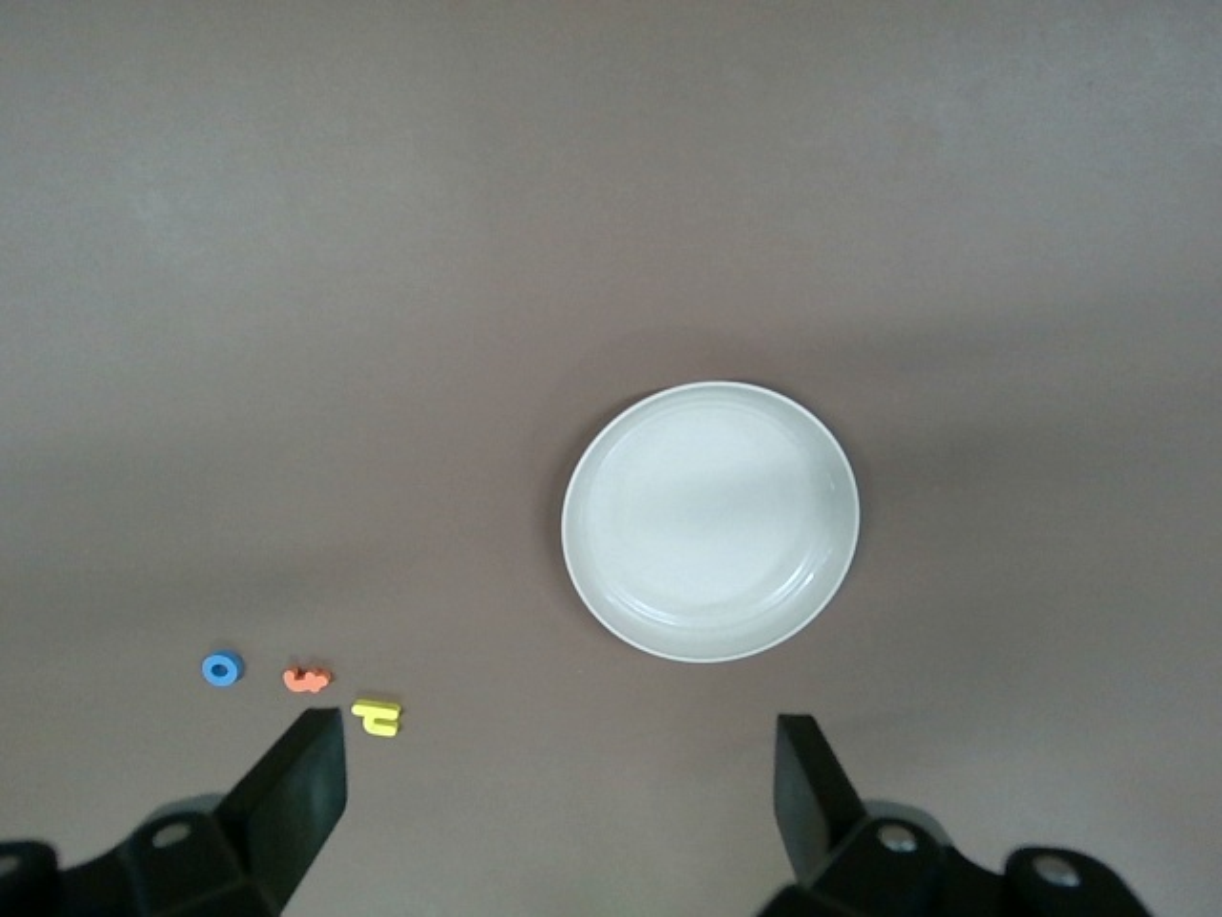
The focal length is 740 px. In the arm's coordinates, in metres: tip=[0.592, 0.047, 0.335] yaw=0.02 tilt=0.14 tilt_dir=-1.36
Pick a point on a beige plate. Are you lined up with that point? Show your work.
Beige plate: at (711, 522)
Where the gripper would land: (580, 426)
Offset right in the image ≈ 0.088 m
Offset up in the image ≈ -0.069 m
Image right, in the arm's axes = (cos(yaw), sin(yaw)) = (cos(0.02), sin(0.02)) = (1.000, 0.020)
Image up, in the arm's axes = (-sin(yaw), cos(yaw)) = (-0.020, 1.000)
Move = offset right · image right + offset up · image up = 0.088 · (1.000, 0.020) + (-0.069) · (-0.020, 1.000) = (0.089, -0.067) m
Goal = tip + move = (0.592, 0.047) + (0.089, -0.067) = (0.681, -0.020) m
Distance to move = √(0.089² + (-0.067)²) = 0.111 m
Lined up (within 0.02 m)? 0.111 ≥ 0.02, so no
